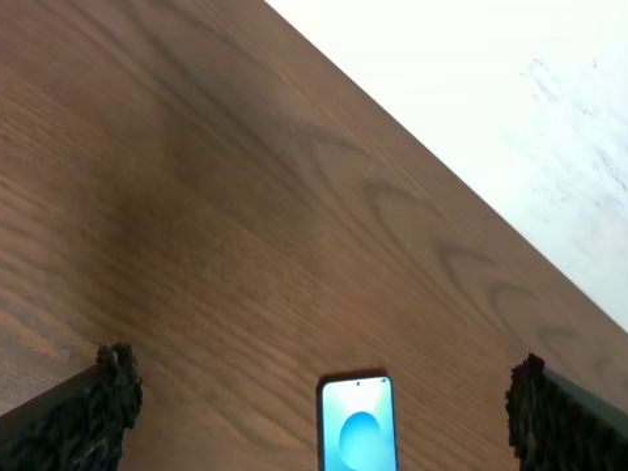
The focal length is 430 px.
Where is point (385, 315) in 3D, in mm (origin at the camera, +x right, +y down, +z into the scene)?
(68, 77, 404)

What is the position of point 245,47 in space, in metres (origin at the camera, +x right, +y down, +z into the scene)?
(-0.063, -0.172, 0.391)

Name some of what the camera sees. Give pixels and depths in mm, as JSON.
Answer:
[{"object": "phone", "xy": [357, 423], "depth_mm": 353}]

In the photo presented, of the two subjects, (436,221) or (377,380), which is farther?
(436,221)

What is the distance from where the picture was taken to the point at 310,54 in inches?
16.99

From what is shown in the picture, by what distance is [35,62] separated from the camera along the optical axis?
29.4cm

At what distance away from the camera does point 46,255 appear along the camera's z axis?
27.1 cm

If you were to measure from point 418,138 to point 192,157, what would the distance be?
10.49 inches

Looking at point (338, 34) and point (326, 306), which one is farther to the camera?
point (338, 34)

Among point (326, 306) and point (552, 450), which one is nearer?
point (552, 450)

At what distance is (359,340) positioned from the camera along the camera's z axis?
0.382 metres

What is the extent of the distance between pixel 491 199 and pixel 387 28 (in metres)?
0.249

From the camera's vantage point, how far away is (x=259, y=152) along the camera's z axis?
37.2 centimetres

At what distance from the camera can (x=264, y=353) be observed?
333mm

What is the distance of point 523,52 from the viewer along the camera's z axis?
36.4 cm

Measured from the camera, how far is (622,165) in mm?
417

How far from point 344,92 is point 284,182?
134 mm

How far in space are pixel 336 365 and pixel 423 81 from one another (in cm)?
28.8
